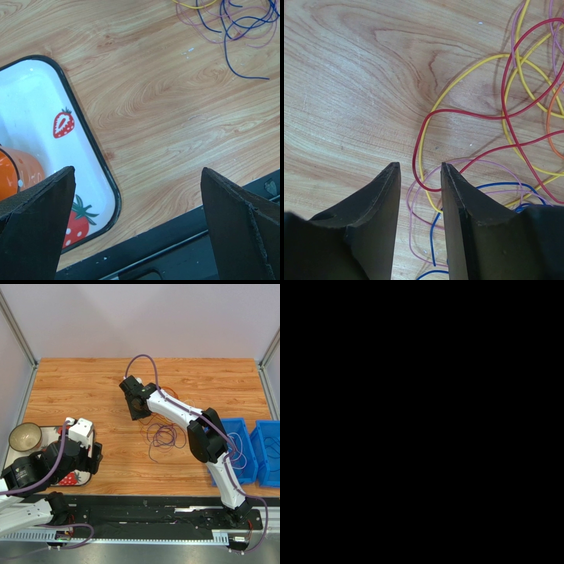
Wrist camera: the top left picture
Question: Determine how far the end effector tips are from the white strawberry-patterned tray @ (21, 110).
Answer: Approximately 27.4 centimeters

